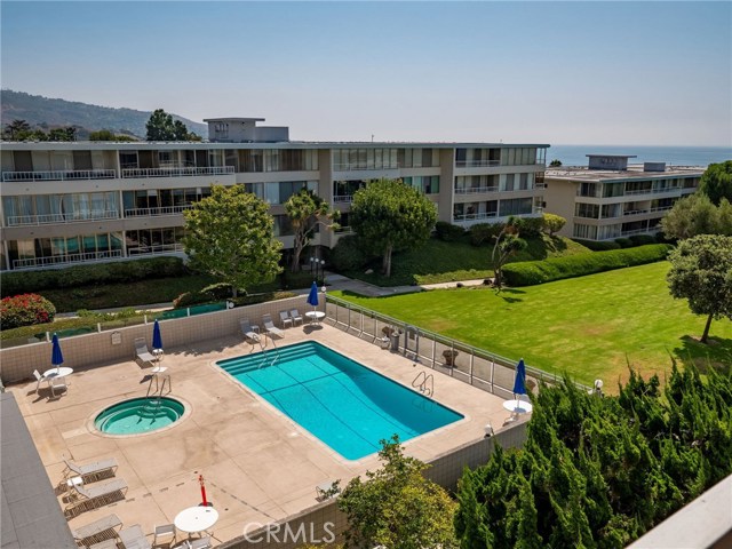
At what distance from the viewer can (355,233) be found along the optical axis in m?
47.8

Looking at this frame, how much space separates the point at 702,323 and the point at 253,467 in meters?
30.6

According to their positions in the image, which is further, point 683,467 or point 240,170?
point 240,170

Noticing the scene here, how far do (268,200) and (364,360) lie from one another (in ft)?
75.8

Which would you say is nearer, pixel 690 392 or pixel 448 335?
pixel 690 392

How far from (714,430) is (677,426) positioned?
4.20 ft

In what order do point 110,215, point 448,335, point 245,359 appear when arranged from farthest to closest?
point 110,215 → point 448,335 → point 245,359

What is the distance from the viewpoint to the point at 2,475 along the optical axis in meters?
9.67

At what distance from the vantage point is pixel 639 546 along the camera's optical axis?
2748mm

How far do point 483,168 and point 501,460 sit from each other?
4851 cm

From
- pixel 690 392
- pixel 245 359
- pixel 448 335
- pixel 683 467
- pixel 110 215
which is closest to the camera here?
pixel 683 467

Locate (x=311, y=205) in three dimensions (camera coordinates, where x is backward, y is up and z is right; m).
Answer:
(-42.34, 5.06, -3.97)

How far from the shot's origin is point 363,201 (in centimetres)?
4481

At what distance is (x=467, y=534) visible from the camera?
34.6 ft

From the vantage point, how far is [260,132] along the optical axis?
160 ft

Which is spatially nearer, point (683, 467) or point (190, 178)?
point (683, 467)

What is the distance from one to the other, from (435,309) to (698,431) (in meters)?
26.3

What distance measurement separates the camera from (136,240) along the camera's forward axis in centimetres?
4009

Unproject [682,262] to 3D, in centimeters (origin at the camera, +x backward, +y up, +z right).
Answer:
(-3064, 63, 1672)

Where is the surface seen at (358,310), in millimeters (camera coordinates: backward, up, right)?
(-30188, -1876, -387)

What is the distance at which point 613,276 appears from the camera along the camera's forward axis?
50.5 metres

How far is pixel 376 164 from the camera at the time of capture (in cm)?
5103

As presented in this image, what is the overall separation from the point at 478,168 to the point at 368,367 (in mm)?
36672
